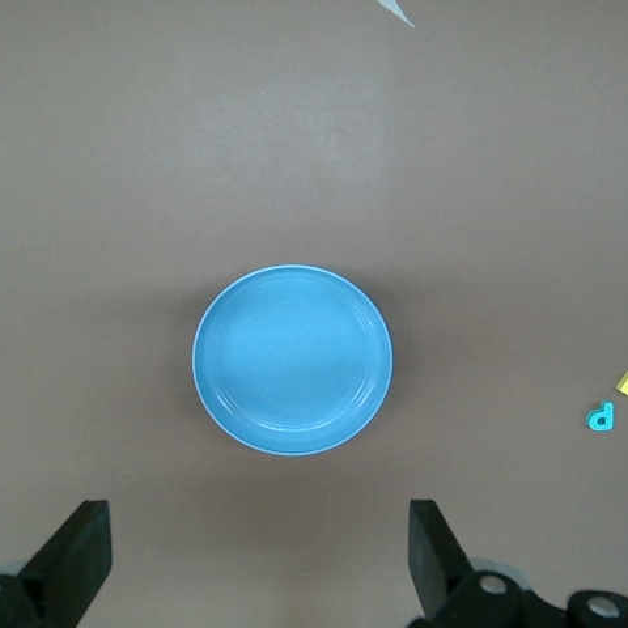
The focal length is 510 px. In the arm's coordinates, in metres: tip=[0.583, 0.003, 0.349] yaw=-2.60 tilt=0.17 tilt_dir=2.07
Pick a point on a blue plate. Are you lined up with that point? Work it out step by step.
Blue plate: pixel (293, 356)
Going straight down, the gripper lands at: (284, 293)
Error right in the image ≈ 0.007 m
Error up in the image ≈ -0.065 m
Image right, in the arm's axes = (cos(yaw), sin(yaw)) = (cos(-2.60), sin(-2.60)) = (-0.857, -0.516)
Image up, in the arm's axes = (-sin(yaw), cos(yaw)) = (0.516, -0.857)
Move = error right * image right + error up * image up = 0.007 * (-0.857, -0.516) + (-0.065) * (0.516, -0.857) = (-0.040, 0.052) m
Target = tip + move = (0.583, 0.003) + (-0.040, 0.052) = (0.543, 0.055) m
Distance to move = sqrt((-0.040)^2 + 0.052^2) = 0.066 m
Lined up (within 0.02 m)? 0.066 >= 0.02, so no
